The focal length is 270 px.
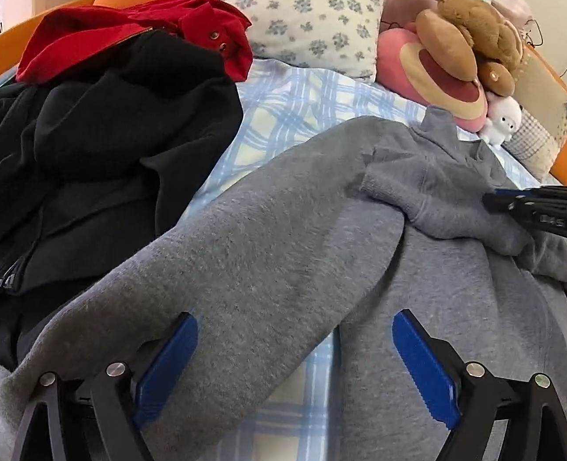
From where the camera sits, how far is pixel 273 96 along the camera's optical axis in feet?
1.046

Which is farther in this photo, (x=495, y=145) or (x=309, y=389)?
(x=495, y=145)

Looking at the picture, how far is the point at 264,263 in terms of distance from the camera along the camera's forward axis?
15.3 cm

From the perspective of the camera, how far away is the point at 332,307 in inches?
6.23

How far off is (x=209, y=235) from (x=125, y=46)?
231 mm

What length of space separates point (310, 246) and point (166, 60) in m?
0.220

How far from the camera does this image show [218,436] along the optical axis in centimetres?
10.9

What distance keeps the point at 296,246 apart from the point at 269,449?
0.434 ft

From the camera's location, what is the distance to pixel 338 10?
0.400 m

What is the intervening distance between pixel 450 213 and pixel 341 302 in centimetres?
14.2

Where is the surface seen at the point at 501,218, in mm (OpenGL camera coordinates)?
(220, 14, -208)

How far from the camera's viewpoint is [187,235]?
0.417ft

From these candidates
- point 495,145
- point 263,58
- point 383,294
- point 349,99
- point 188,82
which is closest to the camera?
point 383,294

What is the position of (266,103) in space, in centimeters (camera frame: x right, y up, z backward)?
(-2.1, 15.3, -29.9)

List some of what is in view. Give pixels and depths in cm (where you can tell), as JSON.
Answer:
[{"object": "grey zip-neck sweatshirt", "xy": [444, 290], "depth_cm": 18.2}, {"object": "pink cushion", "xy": [435, 78], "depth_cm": 45.6}, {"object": "blue checked blanket", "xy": [290, 122], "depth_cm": 29.5}, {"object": "flowered pillow", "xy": [303, 4]}, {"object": "black garment", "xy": [83, 166], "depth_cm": 16.5}]

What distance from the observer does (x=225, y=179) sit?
0.742ft

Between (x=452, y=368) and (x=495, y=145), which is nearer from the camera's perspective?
(x=452, y=368)

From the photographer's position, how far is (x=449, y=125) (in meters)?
0.325
